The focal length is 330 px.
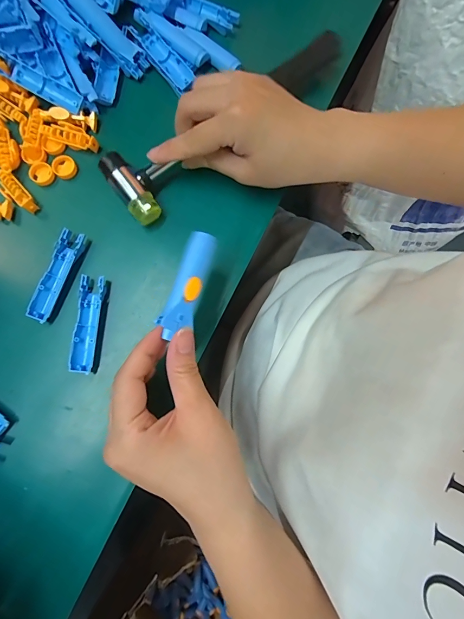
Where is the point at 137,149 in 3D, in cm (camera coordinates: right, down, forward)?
(-9.1, -15.4, 32.1)

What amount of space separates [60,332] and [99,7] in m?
0.288

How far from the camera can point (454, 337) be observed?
18.7 centimetres

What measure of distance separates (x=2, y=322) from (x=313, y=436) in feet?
0.899

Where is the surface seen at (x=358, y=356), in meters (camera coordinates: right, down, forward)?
(0.092, 0.034, 0.241)

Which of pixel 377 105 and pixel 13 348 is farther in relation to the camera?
pixel 377 105

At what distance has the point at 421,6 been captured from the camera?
0.376 meters

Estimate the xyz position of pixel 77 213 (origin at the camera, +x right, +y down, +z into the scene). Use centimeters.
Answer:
(-14.0, -8.7, 30.2)

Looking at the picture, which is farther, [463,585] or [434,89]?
[434,89]

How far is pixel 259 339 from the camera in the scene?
0.361m

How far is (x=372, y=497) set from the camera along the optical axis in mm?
192

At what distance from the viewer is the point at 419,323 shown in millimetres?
206

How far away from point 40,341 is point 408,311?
301 millimetres

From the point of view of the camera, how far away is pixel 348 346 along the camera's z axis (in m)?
0.256

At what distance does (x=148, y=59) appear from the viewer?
30.9 centimetres

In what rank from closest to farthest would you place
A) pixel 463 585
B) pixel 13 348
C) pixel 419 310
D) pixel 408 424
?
pixel 463 585 → pixel 408 424 → pixel 419 310 → pixel 13 348

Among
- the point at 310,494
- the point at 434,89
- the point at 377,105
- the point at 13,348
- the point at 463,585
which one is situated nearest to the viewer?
the point at 463,585

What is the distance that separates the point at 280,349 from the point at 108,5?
351mm

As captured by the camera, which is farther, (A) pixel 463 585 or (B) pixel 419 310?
(B) pixel 419 310

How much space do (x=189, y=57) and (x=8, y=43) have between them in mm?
155

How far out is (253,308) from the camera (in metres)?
0.377

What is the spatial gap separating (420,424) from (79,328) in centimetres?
25.0

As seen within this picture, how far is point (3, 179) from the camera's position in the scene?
287mm
